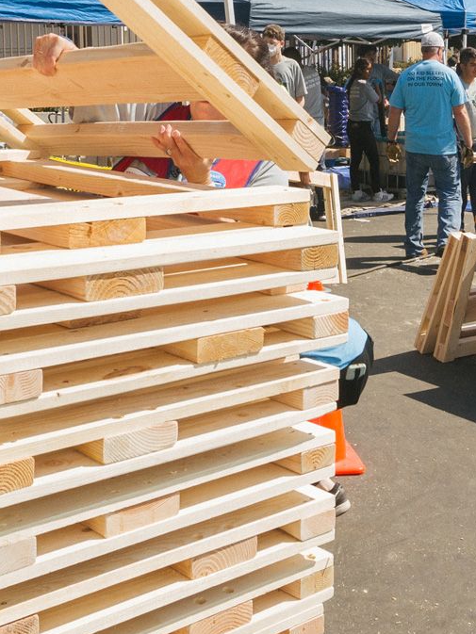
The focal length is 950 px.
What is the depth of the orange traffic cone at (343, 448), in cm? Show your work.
Endpoints: (326, 414), (352, 476)
Real size: about 36.7 cm
Size in the image = sqrt((352 - 326)^2 + (476 - 414)^2) = 67 px
Depth = focal length * real size / size in the image = 950 * 36.7 / 67 = 520.4 cm
